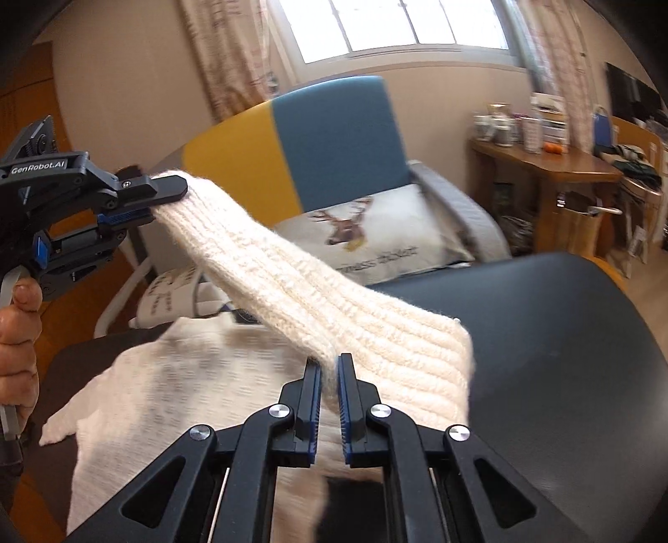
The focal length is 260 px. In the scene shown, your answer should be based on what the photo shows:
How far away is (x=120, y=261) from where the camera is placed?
4.167 feet

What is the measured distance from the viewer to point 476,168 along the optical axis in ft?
3.102

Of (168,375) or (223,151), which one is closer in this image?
(168,375)

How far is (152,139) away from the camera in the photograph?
87.1cm

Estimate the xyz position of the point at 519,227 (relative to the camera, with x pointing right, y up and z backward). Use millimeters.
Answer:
(770, 255, -801)

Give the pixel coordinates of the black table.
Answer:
(564,355)

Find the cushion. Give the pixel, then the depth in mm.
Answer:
(375, 238), 616 mm

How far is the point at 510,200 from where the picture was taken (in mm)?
870

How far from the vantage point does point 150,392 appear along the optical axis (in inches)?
11.85

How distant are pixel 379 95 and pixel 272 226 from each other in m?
0.580

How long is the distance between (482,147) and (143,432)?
126.3 cm

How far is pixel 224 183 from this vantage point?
789mm

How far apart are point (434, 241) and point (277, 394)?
504 millimetres

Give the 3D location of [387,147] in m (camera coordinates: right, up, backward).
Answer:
(0.185, 0.453, -0.706)

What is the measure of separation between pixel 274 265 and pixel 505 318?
0.268m

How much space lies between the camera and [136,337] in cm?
46.6

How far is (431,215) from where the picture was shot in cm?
60.8

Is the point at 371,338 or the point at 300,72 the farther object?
the point at 300,72

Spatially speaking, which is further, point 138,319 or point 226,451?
point 138,319
